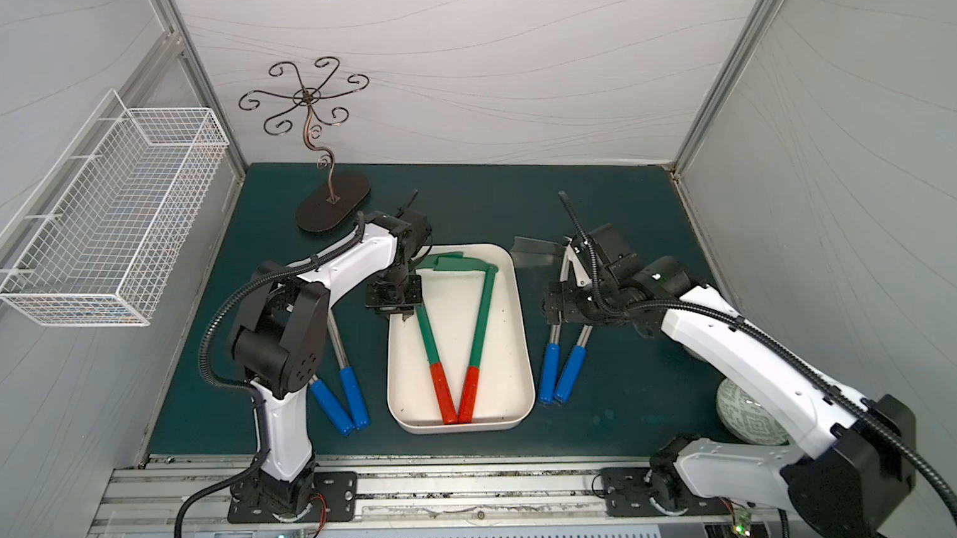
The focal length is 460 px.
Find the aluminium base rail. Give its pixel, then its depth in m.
(135, 498), 0.766 m
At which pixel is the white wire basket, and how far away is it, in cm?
(104, 234), 70.5 cm
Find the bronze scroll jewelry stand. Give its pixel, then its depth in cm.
(307, 103), 92.8 cm
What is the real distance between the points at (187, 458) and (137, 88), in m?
0.663
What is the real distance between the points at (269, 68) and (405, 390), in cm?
71.3
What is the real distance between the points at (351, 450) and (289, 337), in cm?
42.1
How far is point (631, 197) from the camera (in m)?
1.199
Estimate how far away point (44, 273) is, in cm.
61.4
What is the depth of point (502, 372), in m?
0.886
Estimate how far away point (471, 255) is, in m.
1.013
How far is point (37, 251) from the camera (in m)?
0.601
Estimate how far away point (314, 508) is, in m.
0.735
